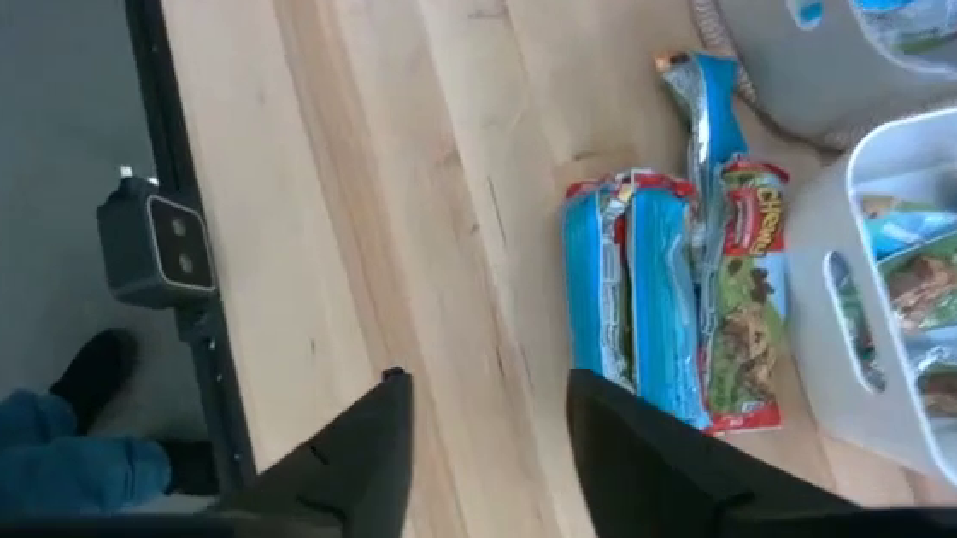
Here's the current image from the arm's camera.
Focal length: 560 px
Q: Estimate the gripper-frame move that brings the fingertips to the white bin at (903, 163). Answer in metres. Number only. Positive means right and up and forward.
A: (0.194, 0.027, 0.160)
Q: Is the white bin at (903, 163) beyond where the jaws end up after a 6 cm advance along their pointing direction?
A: Yep
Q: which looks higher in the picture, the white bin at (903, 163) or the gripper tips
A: The white bin at (903, 163)
